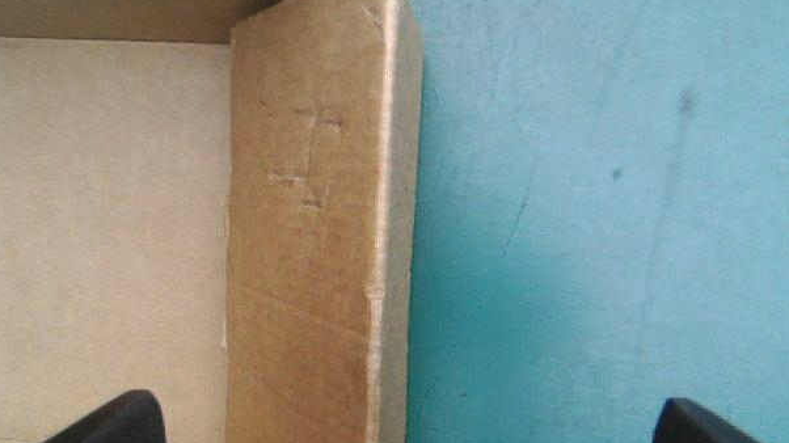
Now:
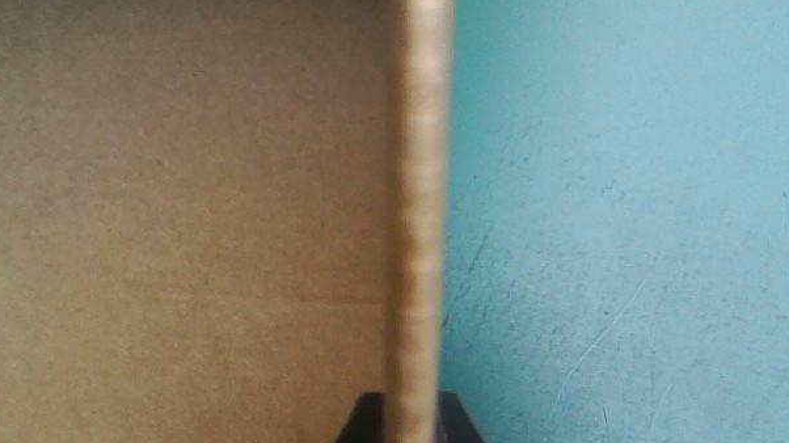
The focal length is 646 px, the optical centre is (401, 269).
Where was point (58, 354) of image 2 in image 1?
out of view
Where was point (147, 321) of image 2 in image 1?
out of view
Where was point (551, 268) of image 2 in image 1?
out of view
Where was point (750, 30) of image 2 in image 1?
out of view
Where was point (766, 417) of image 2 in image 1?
[634, 46]
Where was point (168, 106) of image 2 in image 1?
out of view
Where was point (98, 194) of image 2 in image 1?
out of view
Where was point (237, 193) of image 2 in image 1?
out of view
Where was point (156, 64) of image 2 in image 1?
out of view
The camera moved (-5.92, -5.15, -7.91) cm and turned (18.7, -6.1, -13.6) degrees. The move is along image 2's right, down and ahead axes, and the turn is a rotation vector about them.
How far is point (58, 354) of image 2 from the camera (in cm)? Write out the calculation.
In image 1: out of view, so can't triangulate
Depth ~ 19.7 cm
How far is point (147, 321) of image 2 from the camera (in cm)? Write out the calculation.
In image 1: out of view, so can't triangulate
Depth ~ 19.2 cm
